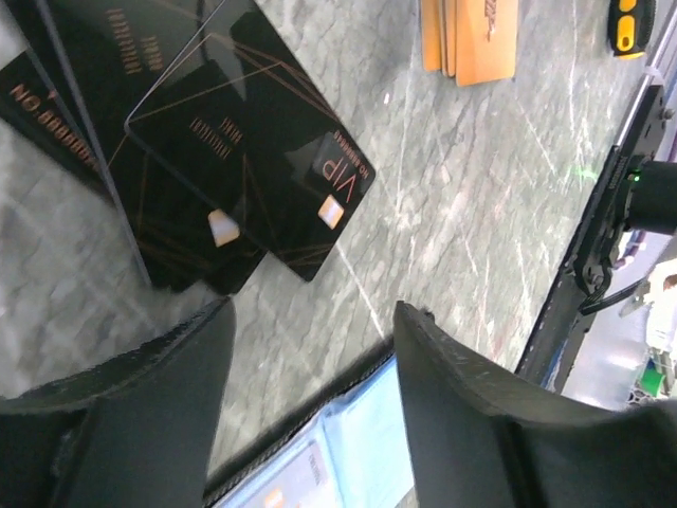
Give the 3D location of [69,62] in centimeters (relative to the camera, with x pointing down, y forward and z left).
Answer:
(-4.5, 10.6, 6.3)

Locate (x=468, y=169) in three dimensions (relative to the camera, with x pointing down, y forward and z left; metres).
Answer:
(-0.044, 0.240, -0.068)

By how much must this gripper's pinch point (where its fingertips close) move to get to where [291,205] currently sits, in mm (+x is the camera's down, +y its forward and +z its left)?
(-35, 10, 8)

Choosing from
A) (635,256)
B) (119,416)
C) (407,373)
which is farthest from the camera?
(635,256)

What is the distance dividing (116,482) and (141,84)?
94mm

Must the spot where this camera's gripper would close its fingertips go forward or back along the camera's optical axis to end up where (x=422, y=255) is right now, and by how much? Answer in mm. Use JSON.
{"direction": "forward", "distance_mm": 80}

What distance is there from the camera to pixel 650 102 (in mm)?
413

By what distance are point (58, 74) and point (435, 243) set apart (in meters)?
0.177

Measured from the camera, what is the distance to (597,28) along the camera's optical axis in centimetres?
31.4

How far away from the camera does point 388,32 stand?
178 millimetres

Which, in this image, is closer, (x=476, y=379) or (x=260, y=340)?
(x=476, y=379)

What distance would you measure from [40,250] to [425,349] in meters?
0.097

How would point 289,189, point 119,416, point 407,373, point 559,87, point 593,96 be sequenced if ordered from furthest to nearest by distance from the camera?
point 593,96, point 559,87, point 289,189, point 407,373, point 119,416

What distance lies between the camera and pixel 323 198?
16.8 centimetres

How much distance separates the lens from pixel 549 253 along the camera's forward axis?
0.347 metres

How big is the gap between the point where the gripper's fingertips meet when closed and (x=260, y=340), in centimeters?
3.2

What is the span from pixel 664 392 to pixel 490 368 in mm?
1062

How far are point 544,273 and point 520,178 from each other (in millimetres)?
101

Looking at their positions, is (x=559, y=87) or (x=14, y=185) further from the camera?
(x=559, y=87)

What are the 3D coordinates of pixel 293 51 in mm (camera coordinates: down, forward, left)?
(-67, 150, 15)

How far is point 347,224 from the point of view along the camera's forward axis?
18.7cm

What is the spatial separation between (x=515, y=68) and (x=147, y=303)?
0.225 meters

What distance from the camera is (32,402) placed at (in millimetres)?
66

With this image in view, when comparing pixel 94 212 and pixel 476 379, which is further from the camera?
pixel 94 212

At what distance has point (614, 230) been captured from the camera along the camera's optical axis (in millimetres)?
411

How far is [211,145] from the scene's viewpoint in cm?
13.3

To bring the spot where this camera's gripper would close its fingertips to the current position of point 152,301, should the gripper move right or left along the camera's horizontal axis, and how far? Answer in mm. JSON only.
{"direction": "left", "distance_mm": 48}
